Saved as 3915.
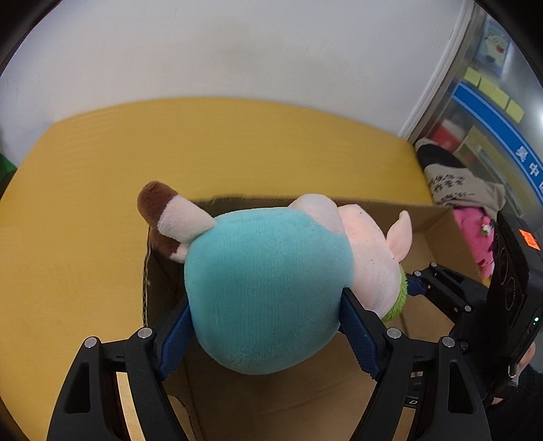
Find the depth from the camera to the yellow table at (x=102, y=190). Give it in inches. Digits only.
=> 8.5
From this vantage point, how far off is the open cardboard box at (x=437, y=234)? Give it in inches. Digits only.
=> 11.6
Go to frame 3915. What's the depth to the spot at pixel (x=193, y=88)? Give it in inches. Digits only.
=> 16.6
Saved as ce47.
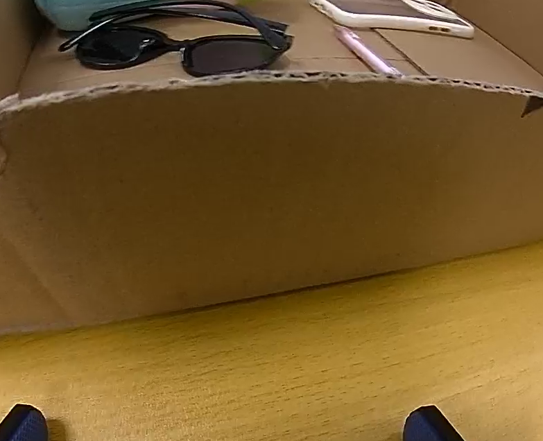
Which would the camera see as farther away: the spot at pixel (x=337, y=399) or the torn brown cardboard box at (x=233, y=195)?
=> spot at pixel (x=337, y=399)
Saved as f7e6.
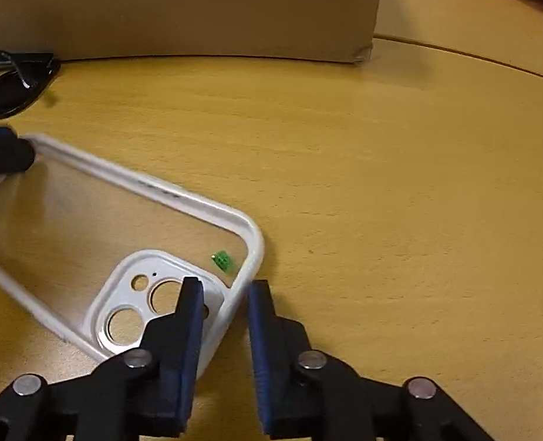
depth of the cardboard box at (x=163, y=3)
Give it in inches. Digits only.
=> 6.4
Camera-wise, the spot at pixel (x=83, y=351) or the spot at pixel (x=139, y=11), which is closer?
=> spot at pixel (x=83, y=351)
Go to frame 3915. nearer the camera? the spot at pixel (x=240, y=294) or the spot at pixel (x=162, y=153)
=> spot at pixel (x=240, y=294)
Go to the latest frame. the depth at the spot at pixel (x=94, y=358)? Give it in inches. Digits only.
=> 4.5
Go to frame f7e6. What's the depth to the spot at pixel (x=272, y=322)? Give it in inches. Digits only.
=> 3.8
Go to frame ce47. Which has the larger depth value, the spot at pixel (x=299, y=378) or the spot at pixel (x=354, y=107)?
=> spot at pixel (x=299, y=378)
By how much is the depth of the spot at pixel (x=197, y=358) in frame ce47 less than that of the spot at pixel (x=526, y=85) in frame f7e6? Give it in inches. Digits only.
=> 3.3
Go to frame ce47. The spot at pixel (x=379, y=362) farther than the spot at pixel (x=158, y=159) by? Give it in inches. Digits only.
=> 2.0
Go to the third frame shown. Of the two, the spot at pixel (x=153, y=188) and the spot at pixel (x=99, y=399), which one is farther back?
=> spot at pixel (x=153, y=188)
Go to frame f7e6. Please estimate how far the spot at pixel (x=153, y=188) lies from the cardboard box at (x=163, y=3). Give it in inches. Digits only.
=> 4.1
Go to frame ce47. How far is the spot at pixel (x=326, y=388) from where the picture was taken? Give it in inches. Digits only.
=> 4.5
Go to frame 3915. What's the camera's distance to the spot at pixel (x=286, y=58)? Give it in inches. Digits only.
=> 15.9
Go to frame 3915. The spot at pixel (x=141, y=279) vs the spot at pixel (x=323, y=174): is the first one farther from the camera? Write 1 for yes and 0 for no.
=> 0
